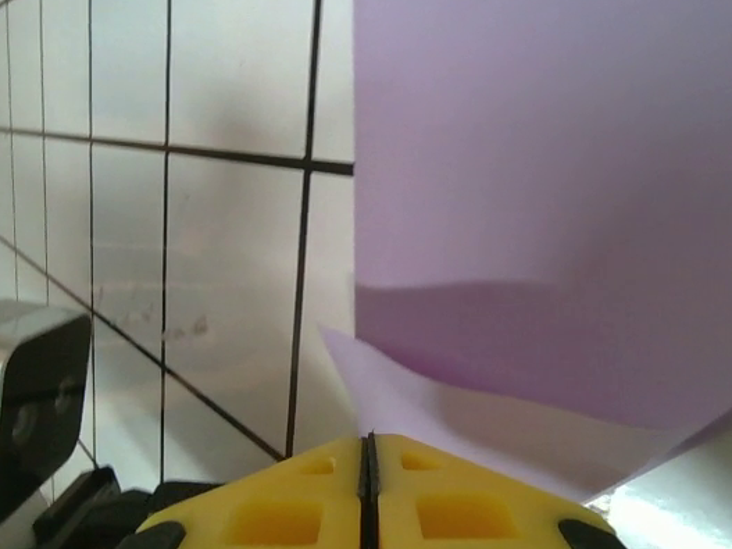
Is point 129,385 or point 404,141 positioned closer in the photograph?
point 404,141

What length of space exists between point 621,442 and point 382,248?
0.235 feet

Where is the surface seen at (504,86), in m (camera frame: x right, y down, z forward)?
(0.029, -0.040, 0.115)

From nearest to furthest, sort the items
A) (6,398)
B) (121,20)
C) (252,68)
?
(6,398) < (252,68) < (121,20)

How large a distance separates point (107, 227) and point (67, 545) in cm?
19.0

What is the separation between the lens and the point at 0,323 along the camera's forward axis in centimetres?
12.7

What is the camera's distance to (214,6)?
7.71 inches

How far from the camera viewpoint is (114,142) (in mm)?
278

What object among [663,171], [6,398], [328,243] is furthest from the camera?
[328,243]

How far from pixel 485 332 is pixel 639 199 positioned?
0.044 meters

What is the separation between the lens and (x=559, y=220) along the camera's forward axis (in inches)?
4.32

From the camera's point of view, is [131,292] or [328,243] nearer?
[328,243]

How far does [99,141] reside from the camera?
29.5 cm

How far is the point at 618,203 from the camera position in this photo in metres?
0.101

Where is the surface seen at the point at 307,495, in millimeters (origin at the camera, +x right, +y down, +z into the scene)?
(-8, 28, 71)

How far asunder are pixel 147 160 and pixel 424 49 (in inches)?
6.53

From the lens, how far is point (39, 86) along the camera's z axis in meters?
0.372

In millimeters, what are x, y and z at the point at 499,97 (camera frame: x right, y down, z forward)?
(28, -38, 117)

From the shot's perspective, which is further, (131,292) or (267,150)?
(131,292)

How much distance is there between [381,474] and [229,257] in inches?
5.59

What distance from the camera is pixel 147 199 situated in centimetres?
25.3

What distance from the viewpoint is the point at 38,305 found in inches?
5.80

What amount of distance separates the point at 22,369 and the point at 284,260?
0.080 metres
